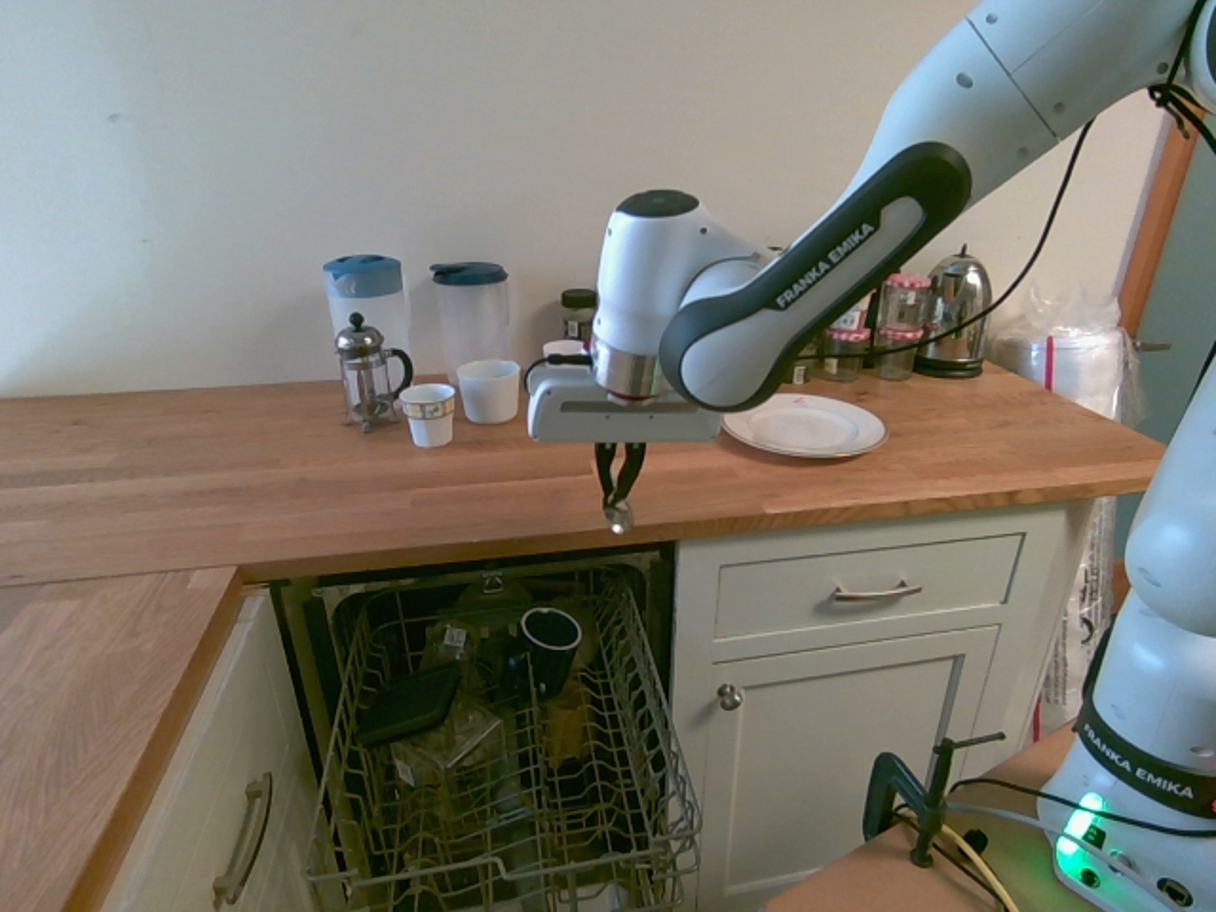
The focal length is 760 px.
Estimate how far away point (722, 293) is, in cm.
60.1
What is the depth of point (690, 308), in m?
0.605
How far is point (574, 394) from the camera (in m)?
0.751
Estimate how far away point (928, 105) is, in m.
0.513
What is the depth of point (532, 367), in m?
0.743
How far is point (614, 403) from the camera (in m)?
0.767
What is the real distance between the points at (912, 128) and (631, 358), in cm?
29.3
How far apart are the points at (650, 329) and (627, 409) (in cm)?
11.1
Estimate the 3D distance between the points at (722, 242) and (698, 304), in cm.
8.3
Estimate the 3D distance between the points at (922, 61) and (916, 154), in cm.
8.3
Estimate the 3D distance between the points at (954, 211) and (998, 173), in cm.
4.2
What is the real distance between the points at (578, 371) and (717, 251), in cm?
18.2
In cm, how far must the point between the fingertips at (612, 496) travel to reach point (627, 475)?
4.4
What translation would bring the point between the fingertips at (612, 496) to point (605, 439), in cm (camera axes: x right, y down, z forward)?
-0.8, -6.3, -7.8
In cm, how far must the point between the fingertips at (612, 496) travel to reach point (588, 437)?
10.9
